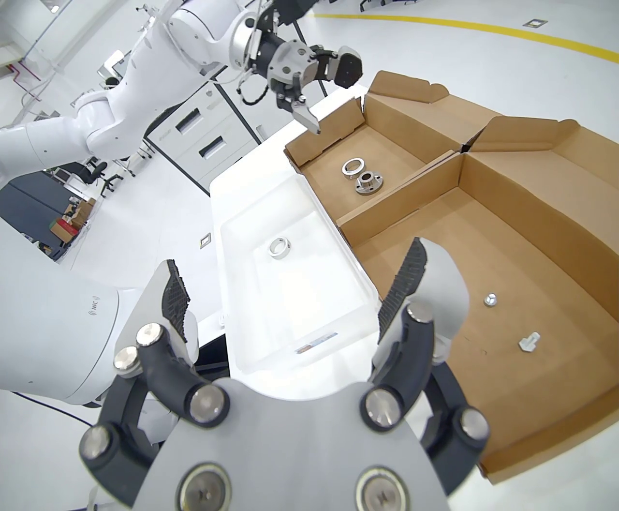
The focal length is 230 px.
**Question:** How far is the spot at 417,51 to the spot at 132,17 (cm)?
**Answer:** Looks like 487.1 cm.

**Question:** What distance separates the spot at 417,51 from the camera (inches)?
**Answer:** About 75.6 in.

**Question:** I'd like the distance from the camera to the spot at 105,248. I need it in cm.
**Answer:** Around 300.6 cm.

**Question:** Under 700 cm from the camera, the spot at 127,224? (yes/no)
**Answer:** yes

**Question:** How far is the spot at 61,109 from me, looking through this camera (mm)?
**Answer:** Depth: 4132 mm.

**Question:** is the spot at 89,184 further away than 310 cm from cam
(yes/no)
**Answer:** yes

